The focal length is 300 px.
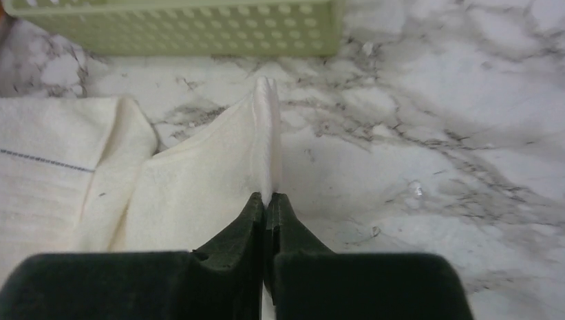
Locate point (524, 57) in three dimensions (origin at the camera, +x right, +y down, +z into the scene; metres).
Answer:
(0.180, -0.076, 0.219)

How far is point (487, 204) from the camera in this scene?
208 mm

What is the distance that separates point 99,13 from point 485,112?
302mm

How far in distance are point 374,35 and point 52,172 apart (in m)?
0.321

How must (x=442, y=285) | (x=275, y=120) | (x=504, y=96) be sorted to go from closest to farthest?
(x=442, y=285), (x=275, y=120), (x=504, y=96)

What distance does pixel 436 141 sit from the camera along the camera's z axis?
22.5cm

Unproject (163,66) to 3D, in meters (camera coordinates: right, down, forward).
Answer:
(-0.121, -0.095, 0.302)

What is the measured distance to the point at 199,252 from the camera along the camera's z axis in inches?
3.08

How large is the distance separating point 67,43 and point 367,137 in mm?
355

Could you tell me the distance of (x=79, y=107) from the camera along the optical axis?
285 millimetres

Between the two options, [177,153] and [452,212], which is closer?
[452,212]

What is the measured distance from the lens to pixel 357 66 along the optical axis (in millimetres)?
251

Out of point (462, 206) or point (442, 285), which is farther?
point (462, 206)

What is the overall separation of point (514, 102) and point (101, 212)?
34.4 cm

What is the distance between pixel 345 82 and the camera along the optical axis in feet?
0.823

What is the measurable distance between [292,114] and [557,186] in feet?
0.645

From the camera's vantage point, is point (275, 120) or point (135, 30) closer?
point (275, 120)

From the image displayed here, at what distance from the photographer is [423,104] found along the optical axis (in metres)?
0.232

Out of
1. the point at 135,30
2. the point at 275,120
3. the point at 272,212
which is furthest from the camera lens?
the point at 135,30

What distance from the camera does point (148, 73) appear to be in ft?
1.000

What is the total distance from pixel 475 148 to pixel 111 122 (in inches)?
12.25

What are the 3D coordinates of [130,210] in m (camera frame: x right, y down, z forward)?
(-0.128, 0.043, 0.251)

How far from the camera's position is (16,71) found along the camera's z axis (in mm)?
357
